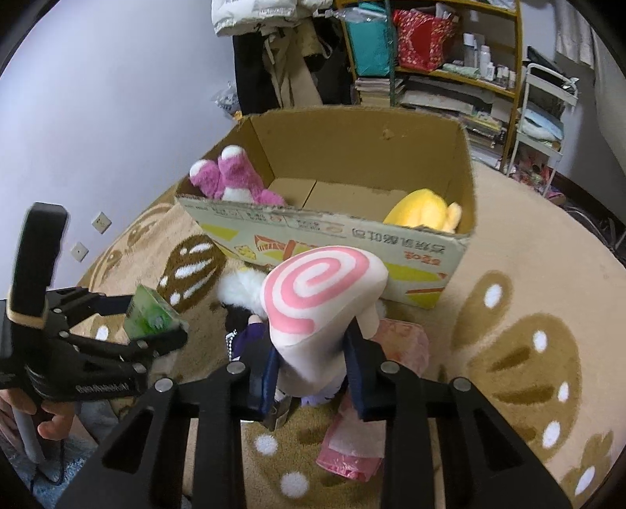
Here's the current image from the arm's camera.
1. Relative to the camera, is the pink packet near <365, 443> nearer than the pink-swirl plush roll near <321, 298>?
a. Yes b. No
b
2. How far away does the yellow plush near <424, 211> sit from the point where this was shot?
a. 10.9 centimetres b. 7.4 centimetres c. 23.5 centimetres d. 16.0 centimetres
d
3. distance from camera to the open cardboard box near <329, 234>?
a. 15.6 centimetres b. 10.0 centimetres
a
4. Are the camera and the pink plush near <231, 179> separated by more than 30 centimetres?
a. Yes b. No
b
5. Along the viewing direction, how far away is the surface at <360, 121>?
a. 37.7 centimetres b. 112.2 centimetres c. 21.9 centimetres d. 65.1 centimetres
c
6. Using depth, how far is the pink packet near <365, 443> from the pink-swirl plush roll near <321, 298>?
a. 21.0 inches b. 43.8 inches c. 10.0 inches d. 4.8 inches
d
